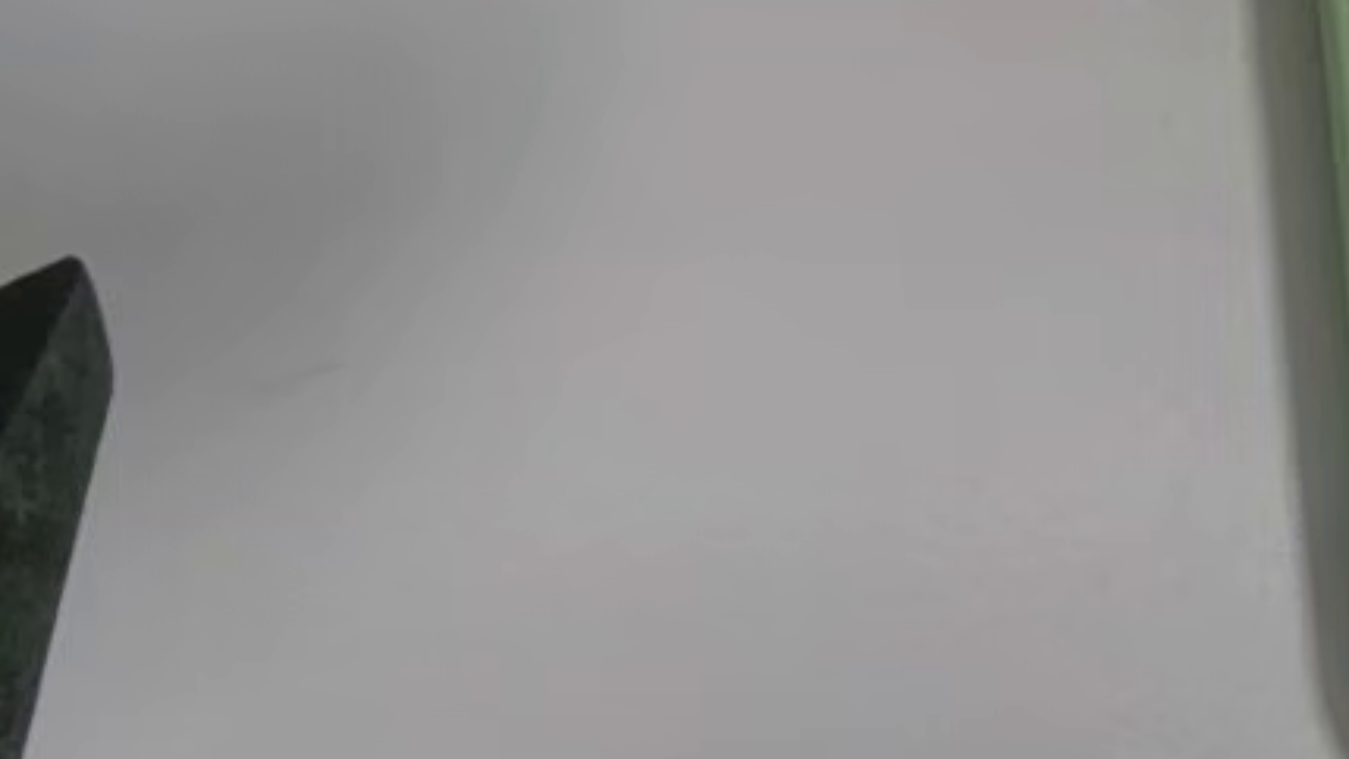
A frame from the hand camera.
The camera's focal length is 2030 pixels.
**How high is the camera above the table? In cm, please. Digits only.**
28.9

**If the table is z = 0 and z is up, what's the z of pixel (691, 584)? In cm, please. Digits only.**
0.0

